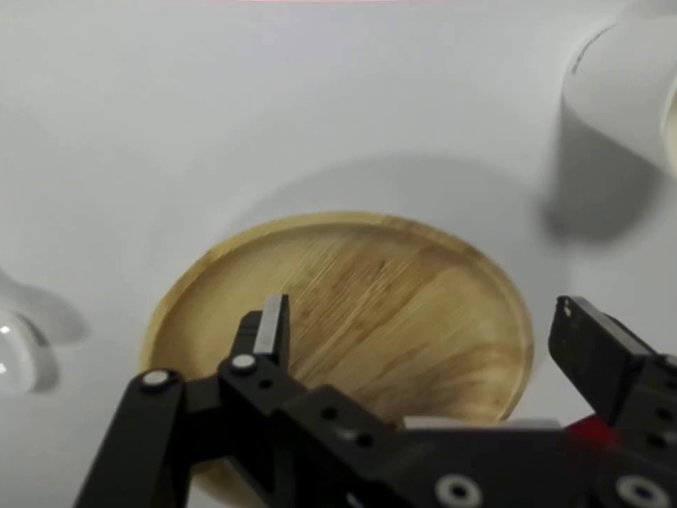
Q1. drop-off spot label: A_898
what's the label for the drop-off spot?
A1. it's A_898

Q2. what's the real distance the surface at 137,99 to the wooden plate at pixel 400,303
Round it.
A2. 0.20 meters

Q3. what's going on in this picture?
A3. a black gripper is over a round wooden plate on a white surface, with a white cylindrical object at the upper right and a shiny whitish object at the left edge.

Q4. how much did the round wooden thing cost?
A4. can't tell its price from a photo.

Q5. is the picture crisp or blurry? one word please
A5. blurry

